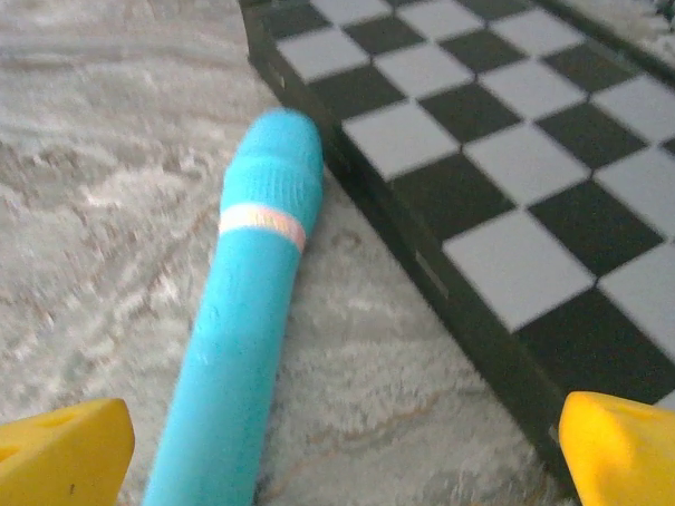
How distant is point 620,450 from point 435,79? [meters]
0.196m.

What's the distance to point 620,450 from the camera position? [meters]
0.075m.

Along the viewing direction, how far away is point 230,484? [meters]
0.130m.

